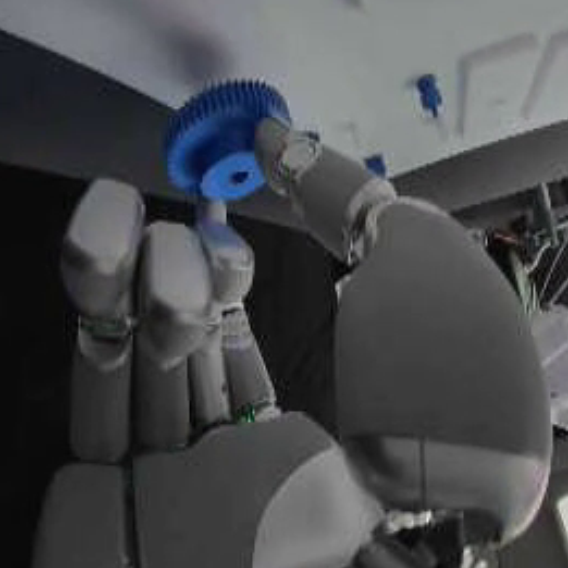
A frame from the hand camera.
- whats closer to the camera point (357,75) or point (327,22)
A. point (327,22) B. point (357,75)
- A
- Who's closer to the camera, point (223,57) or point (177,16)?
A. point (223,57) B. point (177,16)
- B
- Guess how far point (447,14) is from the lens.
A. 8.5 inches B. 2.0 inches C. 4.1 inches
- C
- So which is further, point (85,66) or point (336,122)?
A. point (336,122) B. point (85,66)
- A
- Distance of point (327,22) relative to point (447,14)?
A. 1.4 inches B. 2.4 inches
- B
